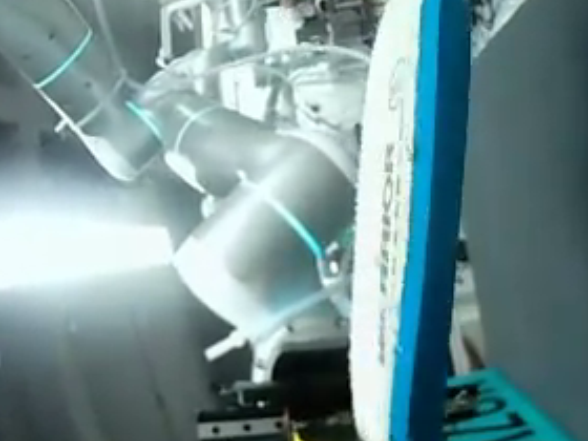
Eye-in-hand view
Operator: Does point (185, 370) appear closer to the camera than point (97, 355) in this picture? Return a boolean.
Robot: False
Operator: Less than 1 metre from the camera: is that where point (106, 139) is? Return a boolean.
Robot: True
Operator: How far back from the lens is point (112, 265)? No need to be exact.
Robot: 2.7 metres.
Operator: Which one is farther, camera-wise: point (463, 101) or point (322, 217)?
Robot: Point (322, 217).
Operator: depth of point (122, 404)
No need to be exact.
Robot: 3.6 metres.
